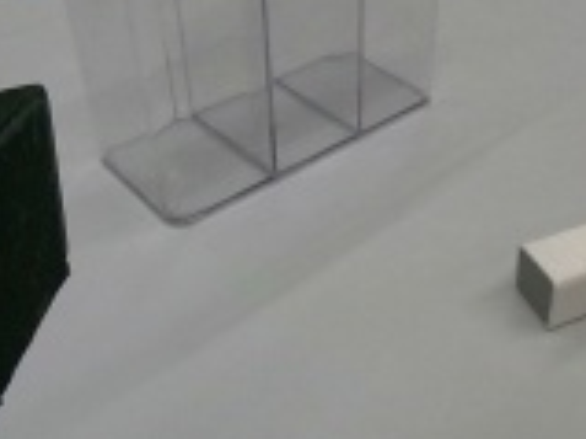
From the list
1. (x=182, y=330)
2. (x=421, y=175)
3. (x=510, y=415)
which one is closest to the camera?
(x=510, y=415)

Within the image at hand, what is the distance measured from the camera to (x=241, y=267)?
0.865ft

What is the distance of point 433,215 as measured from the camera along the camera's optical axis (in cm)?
27.7

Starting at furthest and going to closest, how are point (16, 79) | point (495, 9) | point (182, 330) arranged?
point (495, 9), point (16, 79), point (182, 330)

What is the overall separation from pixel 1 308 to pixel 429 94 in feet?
0.869

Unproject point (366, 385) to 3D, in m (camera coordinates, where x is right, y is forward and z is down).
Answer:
(0.021, 0.224, 0.045)

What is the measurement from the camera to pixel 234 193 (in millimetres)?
292

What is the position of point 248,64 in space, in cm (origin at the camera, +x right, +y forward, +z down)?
(-1.4, 26.1, -5.1)

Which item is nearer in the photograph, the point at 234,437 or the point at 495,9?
the point at 234,437

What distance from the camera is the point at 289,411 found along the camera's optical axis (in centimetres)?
21.8

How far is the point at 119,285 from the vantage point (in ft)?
0.852

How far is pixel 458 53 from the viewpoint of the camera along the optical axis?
0.367 meters

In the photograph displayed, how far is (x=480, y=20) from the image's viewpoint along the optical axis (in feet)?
1.288

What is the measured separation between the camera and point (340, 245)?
269 mm

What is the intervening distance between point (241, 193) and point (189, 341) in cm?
7.1

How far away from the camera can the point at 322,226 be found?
276 millimetres

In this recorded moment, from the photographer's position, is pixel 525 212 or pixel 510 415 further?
pixel 525 212

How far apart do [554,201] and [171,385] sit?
5.74 inches

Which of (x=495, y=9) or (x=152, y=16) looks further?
(x=495, y=9)

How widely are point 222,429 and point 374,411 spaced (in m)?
0.040

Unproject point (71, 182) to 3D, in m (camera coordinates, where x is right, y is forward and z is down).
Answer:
(-0.083, 0.305, -0.014)

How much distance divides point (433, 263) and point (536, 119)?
3.83 inches
